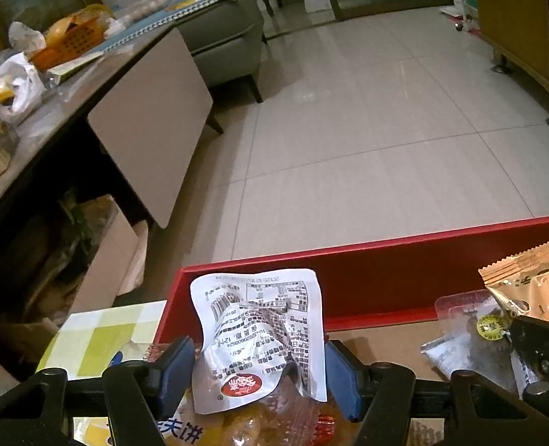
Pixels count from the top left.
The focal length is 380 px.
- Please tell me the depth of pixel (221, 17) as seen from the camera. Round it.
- 41 in
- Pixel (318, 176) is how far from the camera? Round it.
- 34 in
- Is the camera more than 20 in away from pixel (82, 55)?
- yes
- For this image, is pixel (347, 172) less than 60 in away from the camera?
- yes
